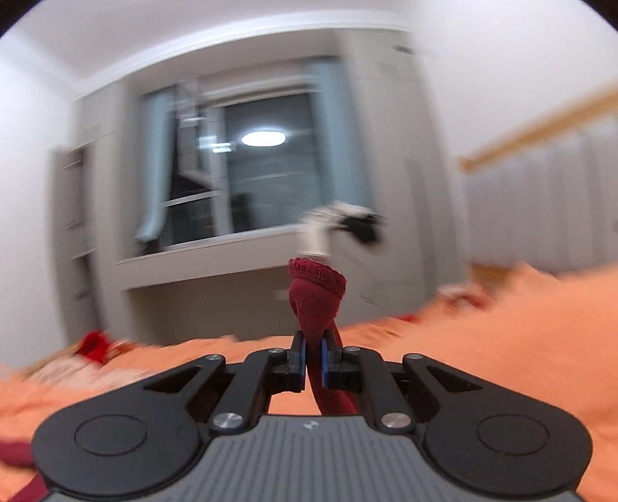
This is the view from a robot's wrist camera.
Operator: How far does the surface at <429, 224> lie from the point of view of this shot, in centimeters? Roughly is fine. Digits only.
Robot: 167
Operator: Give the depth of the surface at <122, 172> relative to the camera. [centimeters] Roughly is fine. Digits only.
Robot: 177
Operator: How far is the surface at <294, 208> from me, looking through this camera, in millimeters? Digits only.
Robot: 2498
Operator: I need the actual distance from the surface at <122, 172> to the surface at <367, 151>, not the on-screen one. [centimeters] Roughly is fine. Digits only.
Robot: 183
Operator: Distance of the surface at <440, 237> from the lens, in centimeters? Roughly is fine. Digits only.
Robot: 167
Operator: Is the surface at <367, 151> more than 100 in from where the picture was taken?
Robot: No.
